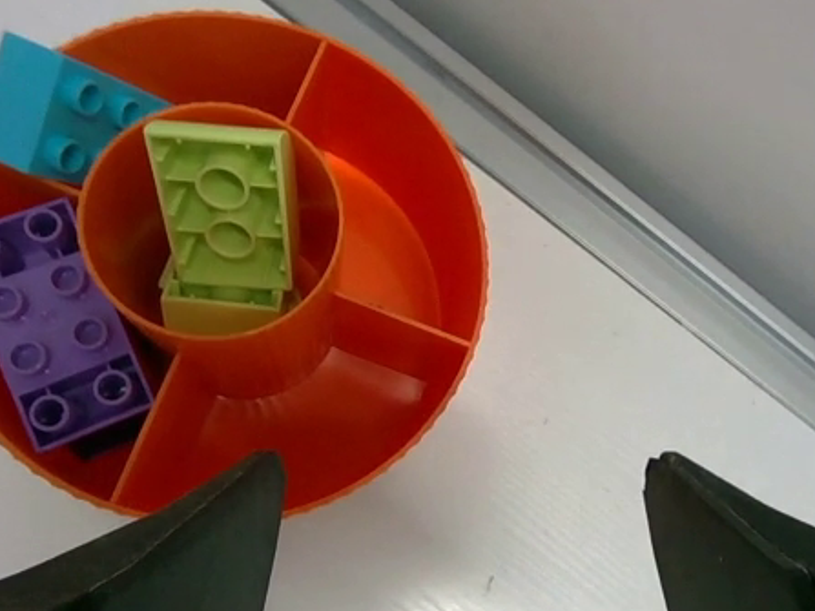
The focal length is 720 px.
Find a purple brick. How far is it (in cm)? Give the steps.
Pixel: (44, 321)
Opposite edges: (7, 217), (97, 431)
Size in pixels = √((97 - 7)² + (431 - 217)²) = 232 px
Physical size ≈ 6.2 cm
Distance from the camera = focal length · physical size / size in pixels = 720 · 6.2 / 232 = 19.2 cm
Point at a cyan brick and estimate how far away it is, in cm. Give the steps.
Pixel: (62, 108)
Opposite edges: (40, 176), (86, 67)
Size in pixels = √((86 - 40)² + (176 - 67)²) = 118 px
Physical size ≈ 3.0 cm
Distance from the camera = focal length · physical size / size in pixels = 720 · 3.0 / 118 = 18.3 cm
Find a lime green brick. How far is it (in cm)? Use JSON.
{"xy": [221, 217], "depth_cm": 17.3}
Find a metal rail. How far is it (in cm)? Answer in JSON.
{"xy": [701, 263], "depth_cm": 35.7}
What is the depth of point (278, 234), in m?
0.178
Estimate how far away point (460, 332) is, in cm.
22.1
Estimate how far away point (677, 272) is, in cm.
35.2
